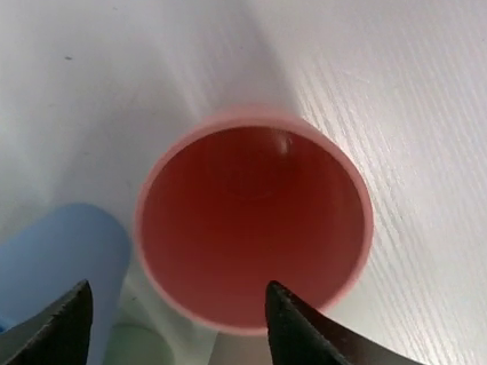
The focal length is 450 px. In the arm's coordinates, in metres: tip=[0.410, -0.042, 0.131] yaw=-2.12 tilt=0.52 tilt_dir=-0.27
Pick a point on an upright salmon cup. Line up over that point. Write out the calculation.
Upright salmon cup: pixel (253, 220)
Spot straight below the gripper: (193, 240)
Offset right in the picture ≈ 0.025 m
Offset up in the picture ≈ -0.007 m (measured in the arm's xy plane; from this camera angle, the point appears above the landing spot)
Picture right, in the arm's axes = (cos(yaw), sin(yaw)) = (cos(-2.12), sin(-2.12)) = (-0.522, -0.853)
Picture up, in the arm's axes = (-sin(yaw), cos(yaw)) = (0.853, -0.522)
Move = offset right · picture right + offset up · picture up = 0.025 · (-0.522, -0.853) + (-0.007) · (0.853, -0.522) = (-0.019, -0.018) m
Goal = tip + move = (0.410, -0.042) + (-0.019, -0.018) = (0.391, -0.060) m
Length of the move = √((-0.019)² + (-0.018)²) = 0.026 m
Lined up to begin with (within 0.02 m)? 0.026 ≥ 0.02, so no
